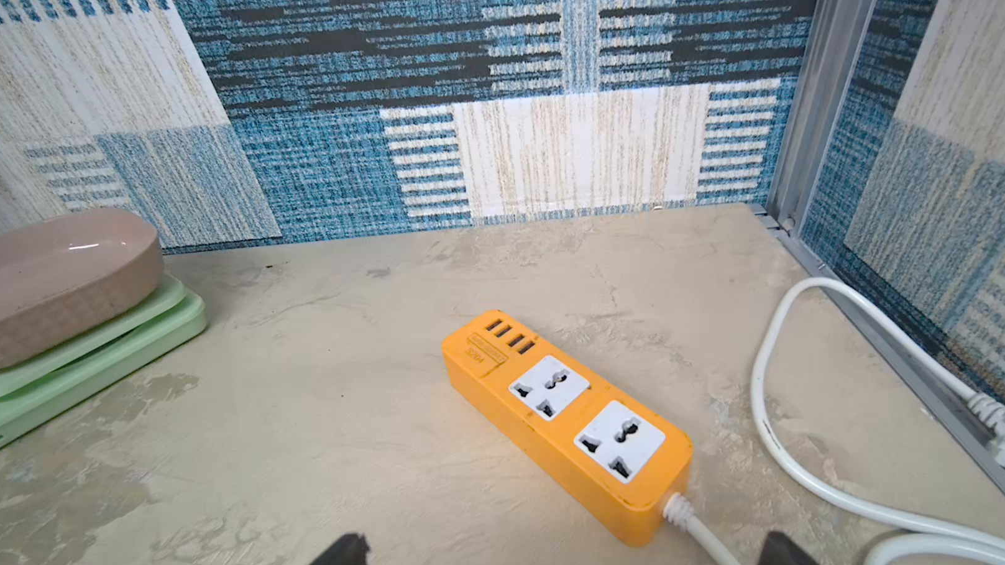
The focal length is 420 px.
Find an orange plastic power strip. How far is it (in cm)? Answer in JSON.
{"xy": [592, 435], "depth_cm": 21.2}
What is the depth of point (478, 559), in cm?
20.3
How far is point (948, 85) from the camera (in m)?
0.275
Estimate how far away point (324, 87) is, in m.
0.397
